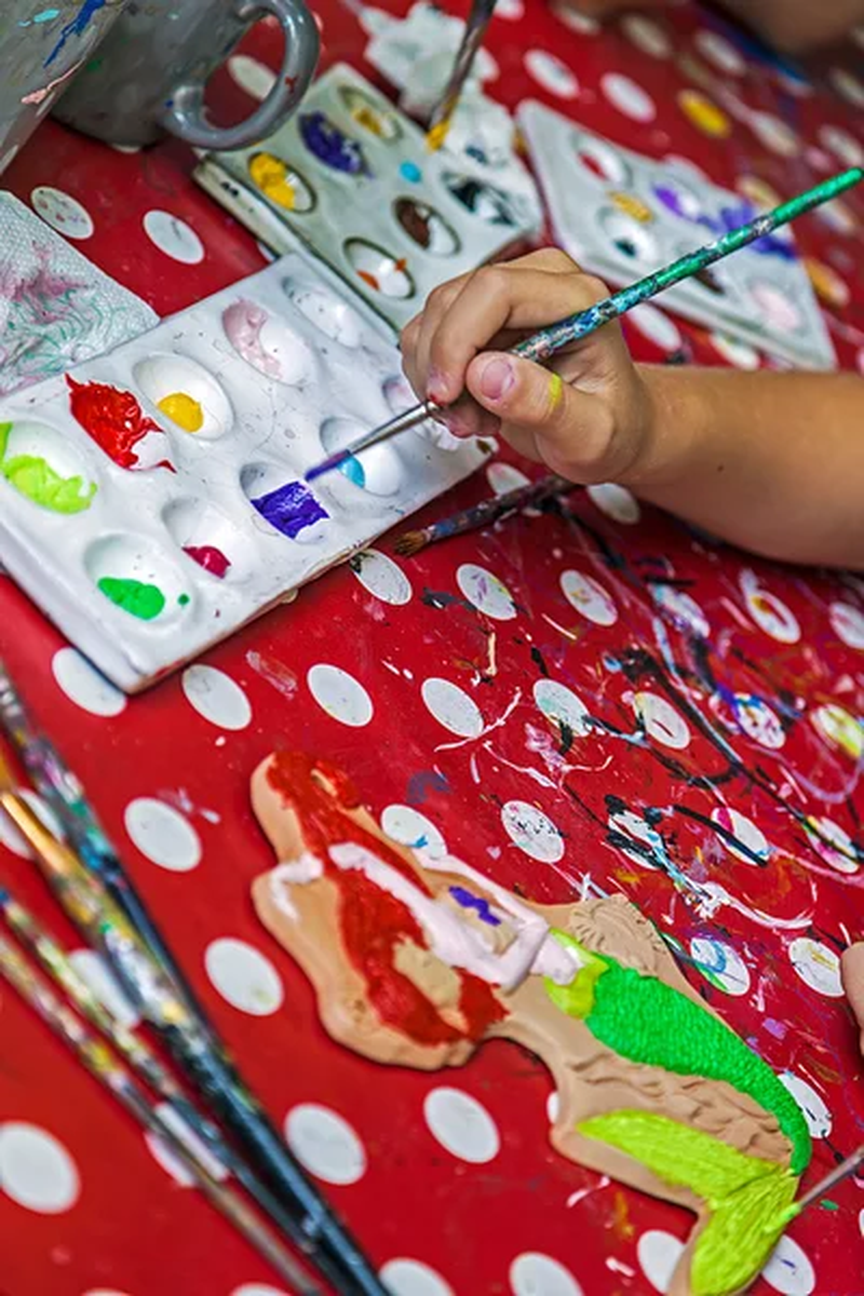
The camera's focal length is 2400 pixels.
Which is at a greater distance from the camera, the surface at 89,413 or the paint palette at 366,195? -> The paint palette at 366,195
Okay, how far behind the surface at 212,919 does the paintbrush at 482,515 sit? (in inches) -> 6.8in
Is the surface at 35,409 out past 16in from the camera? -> Yes
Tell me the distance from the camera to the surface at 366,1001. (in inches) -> 24.6in
